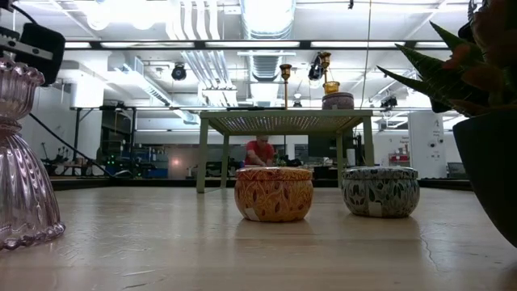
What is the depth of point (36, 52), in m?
0.302
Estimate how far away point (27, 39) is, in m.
0.305
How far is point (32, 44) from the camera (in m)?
0.308
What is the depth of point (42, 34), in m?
0.309
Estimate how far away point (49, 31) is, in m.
0.305
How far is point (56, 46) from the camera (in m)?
0.310
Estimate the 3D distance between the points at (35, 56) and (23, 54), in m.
0.011
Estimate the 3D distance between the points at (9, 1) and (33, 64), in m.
0.074
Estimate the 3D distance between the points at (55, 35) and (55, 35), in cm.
0.1
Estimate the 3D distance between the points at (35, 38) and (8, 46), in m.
0.031
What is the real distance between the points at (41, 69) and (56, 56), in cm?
2.5
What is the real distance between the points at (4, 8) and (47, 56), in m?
0.071
